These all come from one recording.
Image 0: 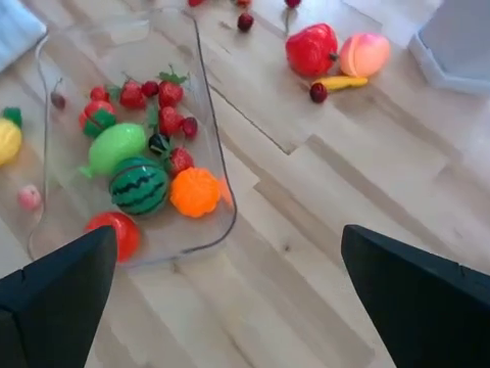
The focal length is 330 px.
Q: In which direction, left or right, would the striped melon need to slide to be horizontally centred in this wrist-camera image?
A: right
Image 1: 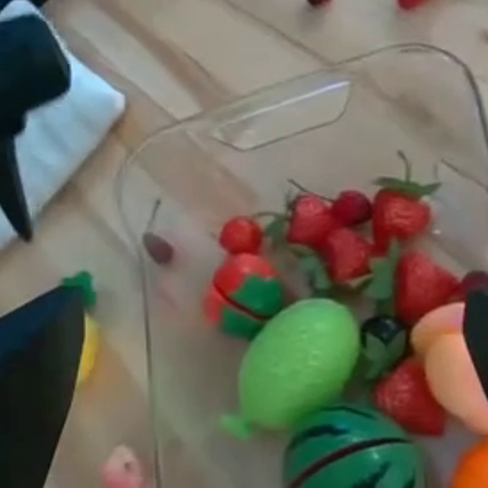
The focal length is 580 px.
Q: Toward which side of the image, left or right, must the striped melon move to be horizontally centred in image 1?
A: left
